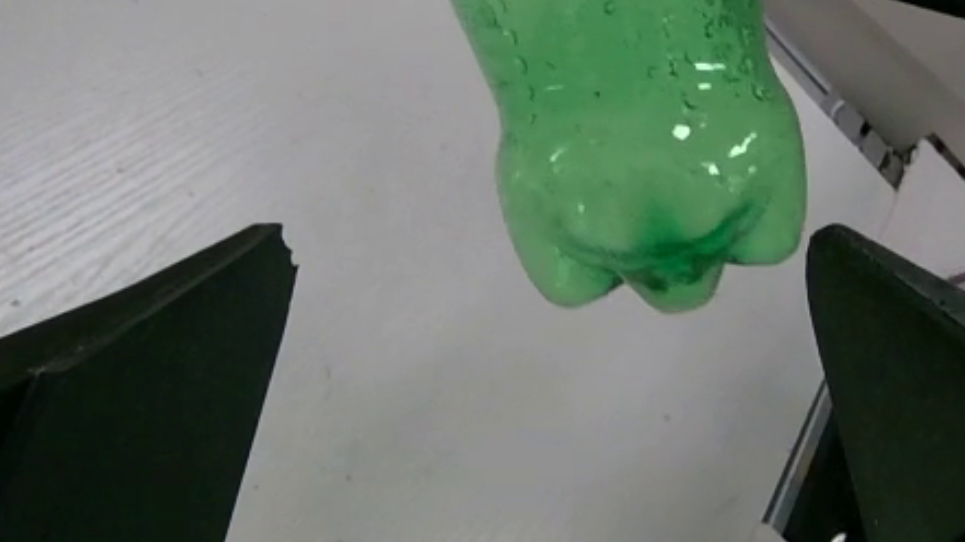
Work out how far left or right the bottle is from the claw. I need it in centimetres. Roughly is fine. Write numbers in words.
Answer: Right: two centimetres
